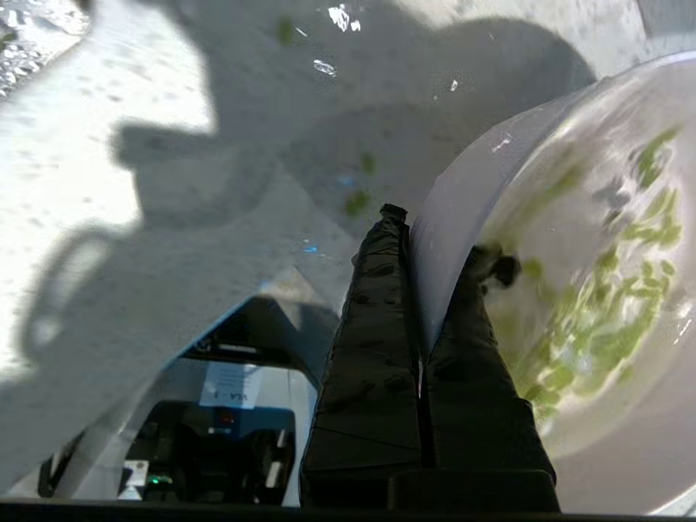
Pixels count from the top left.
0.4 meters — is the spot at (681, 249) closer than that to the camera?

yes

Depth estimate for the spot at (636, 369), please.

about 0.173 meters

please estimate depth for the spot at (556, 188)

about 0.148 meters

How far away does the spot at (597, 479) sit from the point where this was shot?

about 0.162 meters

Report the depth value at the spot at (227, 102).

about 0.169 meters

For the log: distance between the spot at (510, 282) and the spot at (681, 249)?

about 0.066 meters

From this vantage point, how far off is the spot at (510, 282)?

about 0.156 meters

